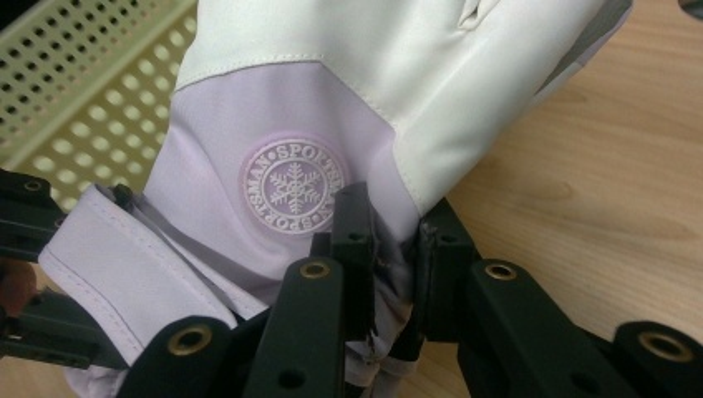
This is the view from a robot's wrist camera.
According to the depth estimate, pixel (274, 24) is 8.4 cm from the camera.
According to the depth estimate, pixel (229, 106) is 8.8 cm from the camera.
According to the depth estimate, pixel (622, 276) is 16.5 cm from the camera.
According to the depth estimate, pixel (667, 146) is 18.8 cm from the camera.
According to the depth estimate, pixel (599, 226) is 17.8 cm from the camera.
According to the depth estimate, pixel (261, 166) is 9.1 cm from the camera.
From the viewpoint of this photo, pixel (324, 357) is 5.1 cm away.
